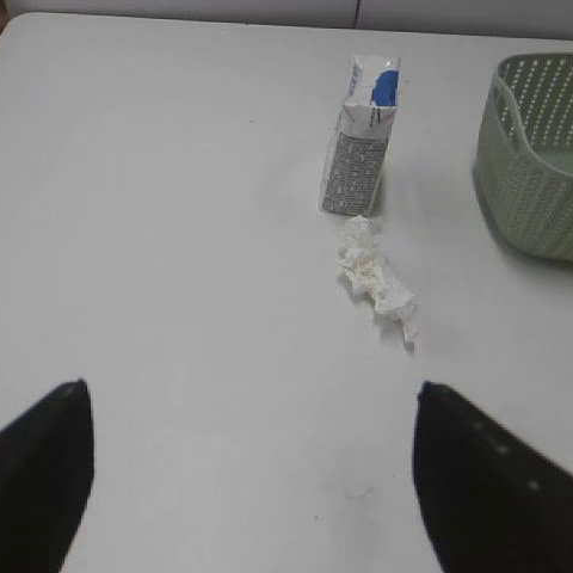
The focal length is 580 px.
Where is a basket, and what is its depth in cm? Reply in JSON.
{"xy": [556, 202], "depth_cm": 39.1}
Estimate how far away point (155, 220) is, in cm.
46.8
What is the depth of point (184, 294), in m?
0.42
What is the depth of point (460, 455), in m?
0.10
